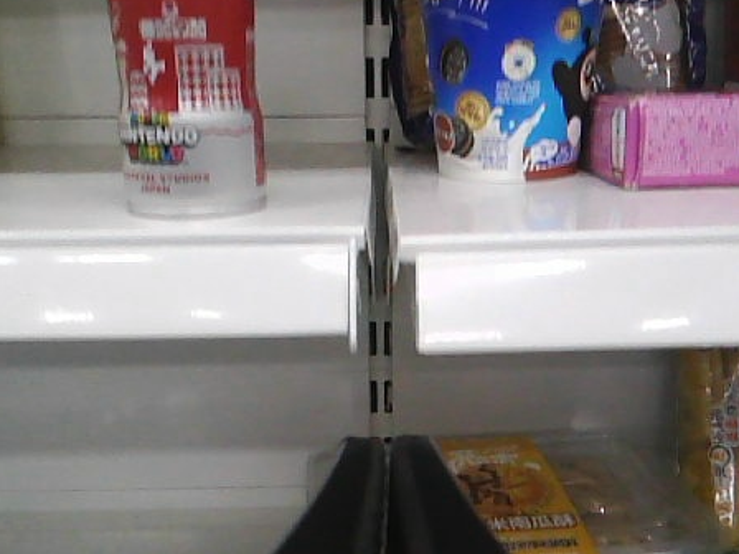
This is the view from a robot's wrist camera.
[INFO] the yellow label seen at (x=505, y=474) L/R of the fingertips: right
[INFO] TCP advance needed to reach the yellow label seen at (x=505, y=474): 347 mm
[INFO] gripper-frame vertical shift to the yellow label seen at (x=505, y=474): down: 231 mm
